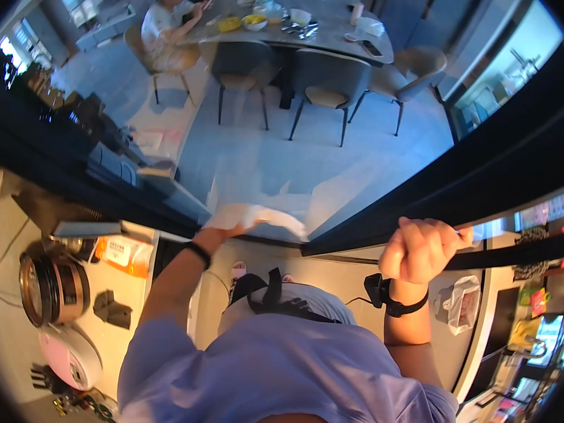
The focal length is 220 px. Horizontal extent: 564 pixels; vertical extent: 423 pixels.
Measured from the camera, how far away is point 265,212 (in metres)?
0.473

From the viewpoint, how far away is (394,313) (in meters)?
0.285

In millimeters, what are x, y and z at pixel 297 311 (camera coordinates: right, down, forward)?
(30, 186, 371)

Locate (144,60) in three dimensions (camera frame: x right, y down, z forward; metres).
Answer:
(-1.058, -1.151, 1.111)

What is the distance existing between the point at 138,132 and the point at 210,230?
0.548 metres

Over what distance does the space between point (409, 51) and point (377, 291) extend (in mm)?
1958

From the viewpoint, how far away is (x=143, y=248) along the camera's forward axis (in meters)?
0.562

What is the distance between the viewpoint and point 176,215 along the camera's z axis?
3.130 ft

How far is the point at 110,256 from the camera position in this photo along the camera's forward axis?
539 mm

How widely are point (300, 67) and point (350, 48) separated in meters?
0.294

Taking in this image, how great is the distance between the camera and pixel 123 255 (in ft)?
1.783

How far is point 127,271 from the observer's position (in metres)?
0.540

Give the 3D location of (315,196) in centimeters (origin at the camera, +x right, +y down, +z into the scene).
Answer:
(21.2, -9.4, 137.1)

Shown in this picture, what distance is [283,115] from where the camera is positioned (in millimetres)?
1562

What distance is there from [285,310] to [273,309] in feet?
0.072

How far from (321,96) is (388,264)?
115.5cm

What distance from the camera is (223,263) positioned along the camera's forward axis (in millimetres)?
1248

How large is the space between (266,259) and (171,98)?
1.581m
